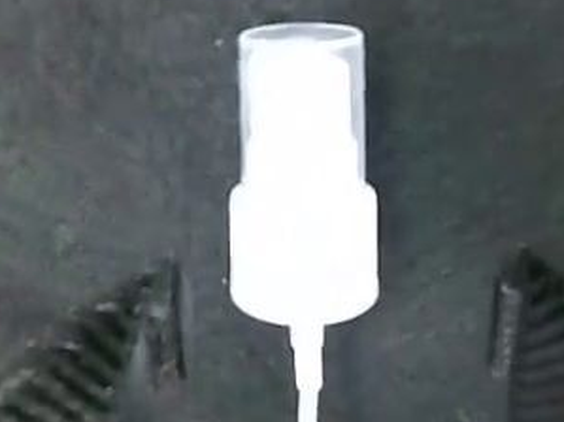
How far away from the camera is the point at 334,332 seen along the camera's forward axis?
0.154 m

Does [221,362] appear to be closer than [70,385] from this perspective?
No

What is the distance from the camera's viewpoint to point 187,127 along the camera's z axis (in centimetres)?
13.4

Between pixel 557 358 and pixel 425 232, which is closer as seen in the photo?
pixel 557 358

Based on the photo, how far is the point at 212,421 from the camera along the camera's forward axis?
15.9 centimetres

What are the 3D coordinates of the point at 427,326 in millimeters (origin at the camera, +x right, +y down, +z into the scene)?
(26, 20, 154)

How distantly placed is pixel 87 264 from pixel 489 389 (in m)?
0.076

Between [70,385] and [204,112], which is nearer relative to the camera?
[70,385]

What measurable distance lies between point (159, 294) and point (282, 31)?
43mm

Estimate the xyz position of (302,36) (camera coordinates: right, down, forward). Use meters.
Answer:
(0.003, -0.025, 0.123)

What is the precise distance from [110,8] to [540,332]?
0.076m

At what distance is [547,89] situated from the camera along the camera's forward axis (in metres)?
0.136

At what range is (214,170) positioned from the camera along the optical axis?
13.8 cm

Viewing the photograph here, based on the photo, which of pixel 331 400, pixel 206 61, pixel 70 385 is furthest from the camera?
pixel 331 400

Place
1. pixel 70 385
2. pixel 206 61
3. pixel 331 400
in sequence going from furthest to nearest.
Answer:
1. pixel 331 400
2. pixel 206 61
3. pixel 70 385

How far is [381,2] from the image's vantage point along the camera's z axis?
128 mm

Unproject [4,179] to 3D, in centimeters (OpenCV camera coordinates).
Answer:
(-4.4, -0.5, 13.6)

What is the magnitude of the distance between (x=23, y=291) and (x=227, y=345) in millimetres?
36

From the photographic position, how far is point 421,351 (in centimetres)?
15.6

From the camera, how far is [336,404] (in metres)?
0.160

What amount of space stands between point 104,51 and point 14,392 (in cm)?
5.3

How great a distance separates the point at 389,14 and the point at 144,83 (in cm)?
3.9

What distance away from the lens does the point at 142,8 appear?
12.6cm
